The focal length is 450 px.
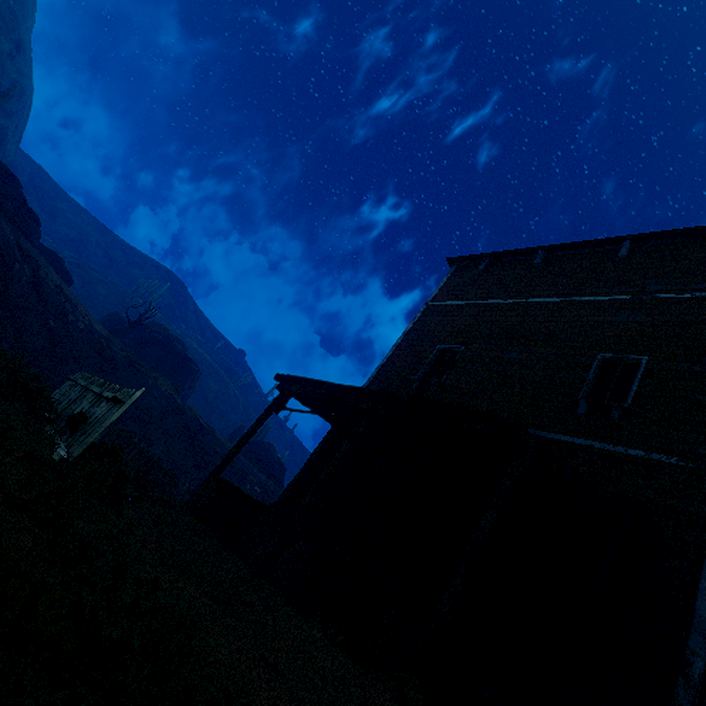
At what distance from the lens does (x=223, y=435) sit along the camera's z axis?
192 feet

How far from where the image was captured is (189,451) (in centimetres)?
2698

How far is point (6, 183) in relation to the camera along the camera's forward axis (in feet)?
87.0

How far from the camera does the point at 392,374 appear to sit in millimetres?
12766

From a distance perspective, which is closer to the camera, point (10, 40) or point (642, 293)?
point (642, 293)

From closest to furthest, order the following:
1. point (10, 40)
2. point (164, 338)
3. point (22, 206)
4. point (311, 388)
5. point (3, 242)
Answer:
point (311, 388)
point (3, 242)
point (22, 206)
point (164, 338)
point (10, 40)

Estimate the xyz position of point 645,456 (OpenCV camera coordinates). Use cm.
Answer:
(464, 164, 772)

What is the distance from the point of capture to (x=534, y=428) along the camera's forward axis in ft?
30.1

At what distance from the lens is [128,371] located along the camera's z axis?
26566 millimetres

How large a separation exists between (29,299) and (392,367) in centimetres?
2097

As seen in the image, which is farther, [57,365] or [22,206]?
[22,206]

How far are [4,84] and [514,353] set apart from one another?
6724 cm

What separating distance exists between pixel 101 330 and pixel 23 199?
10.0 meters

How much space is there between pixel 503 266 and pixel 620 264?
3256 mm

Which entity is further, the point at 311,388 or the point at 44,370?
the point at 44,370

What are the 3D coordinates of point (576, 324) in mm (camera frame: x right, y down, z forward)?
(5023, -667, 10676)

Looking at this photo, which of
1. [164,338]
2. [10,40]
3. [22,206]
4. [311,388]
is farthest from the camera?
[10,40]

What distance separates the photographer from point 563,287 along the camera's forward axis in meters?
11.8

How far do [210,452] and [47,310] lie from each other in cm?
1264

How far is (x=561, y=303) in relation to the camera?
11.4 meters

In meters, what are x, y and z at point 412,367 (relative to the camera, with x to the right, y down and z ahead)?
(1.58, 0.37, 12.53)

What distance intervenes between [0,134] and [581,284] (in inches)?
2669

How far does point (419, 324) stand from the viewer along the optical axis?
550 inches
